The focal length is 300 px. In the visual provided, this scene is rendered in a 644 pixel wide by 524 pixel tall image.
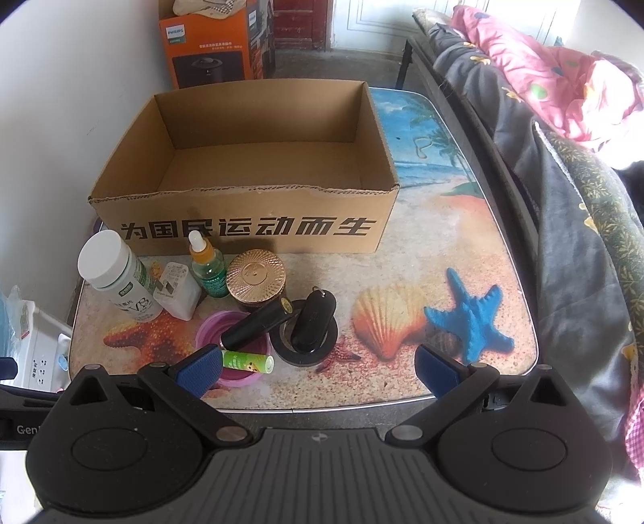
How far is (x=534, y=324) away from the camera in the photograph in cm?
31.2

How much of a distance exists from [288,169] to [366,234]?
16.8 centimetres

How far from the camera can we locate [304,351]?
267 millimetres

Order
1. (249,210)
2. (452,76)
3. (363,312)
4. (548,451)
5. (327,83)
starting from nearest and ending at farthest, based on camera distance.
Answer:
(548,451) < (249,210) < (363,312) < (327,83) < (452,76)

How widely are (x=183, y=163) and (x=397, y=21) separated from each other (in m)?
1.85

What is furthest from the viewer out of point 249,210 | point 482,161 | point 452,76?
point 452,76

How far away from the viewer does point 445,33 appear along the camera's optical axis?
0.66 m

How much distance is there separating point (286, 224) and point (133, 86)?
1214 mm

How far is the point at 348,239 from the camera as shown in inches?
12.16

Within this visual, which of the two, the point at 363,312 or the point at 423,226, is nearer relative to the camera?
the point at 363,312

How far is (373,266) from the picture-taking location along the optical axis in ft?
1.09

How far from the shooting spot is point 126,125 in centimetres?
93.5

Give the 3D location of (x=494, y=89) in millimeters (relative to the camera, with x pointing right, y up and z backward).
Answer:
(390, 414, -494)

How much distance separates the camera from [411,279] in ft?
1.07

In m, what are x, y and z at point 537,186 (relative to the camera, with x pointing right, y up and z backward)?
(0.333, 0.136, -0.357)

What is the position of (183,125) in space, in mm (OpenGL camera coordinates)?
(-203, 224, -377)

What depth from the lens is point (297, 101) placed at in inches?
14.39

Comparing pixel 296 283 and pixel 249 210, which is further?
pixel 296 283

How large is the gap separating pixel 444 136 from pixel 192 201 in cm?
44.6

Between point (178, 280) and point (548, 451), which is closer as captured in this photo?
point (548, 451)

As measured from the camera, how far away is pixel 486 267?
1.105 ft

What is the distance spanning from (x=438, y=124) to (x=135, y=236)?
0.53 metres

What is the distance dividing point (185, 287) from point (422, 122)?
486mm
